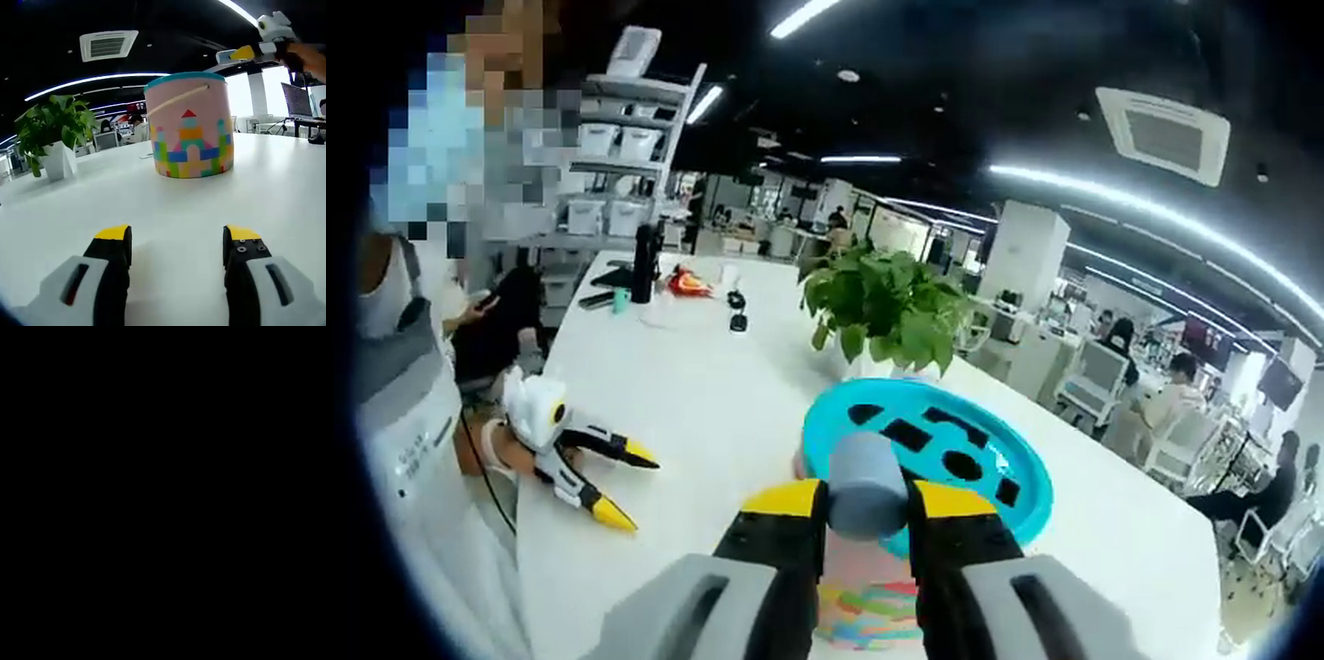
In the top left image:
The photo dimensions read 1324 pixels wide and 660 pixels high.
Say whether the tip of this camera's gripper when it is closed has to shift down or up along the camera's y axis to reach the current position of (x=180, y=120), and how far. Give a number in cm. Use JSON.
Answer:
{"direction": "up", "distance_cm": 12.7}

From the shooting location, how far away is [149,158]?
19.88 inches

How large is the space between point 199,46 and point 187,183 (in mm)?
3787

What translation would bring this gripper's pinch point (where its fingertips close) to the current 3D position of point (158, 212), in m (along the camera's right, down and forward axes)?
(-0.013, 0.013, 0.057)

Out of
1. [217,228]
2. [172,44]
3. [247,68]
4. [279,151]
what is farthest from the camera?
[247,68]

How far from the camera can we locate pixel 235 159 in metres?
0.340

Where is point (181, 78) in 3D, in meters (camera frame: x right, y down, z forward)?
(0.031, -0.150, 0.222)

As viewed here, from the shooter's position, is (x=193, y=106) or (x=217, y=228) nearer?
(x=217, y=228)

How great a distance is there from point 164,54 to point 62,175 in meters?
3.755

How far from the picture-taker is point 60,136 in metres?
0.381

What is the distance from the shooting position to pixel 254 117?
369.3 cm

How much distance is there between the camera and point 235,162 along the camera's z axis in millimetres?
319

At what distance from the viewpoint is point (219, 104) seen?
0.778 ft

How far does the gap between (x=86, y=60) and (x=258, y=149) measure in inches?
126.22

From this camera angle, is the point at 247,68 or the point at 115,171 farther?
the point at 247,68

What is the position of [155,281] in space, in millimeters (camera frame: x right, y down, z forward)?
(-8, 93, 84)

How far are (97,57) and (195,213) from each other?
319.5 centimetres

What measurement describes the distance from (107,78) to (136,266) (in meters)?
5.140

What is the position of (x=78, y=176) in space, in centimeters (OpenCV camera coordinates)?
(-28.1, 4.3, 41.6)

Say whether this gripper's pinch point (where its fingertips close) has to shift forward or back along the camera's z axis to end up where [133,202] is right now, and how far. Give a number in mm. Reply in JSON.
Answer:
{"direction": "forward", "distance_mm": 95}

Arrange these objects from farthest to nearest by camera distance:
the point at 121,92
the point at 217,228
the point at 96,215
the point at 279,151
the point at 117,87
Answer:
the point at 121,92, the point at 117,87, the point at 279,151, the point at 96,215, the point at 217,228

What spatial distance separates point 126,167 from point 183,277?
14.42 inches

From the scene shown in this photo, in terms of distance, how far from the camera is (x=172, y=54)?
2.925m

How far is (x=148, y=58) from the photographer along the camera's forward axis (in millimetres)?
2973

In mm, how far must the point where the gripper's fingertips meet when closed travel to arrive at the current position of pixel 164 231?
31

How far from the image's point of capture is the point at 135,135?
2834 millimetres

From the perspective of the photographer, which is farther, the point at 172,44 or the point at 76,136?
the point at 172,44
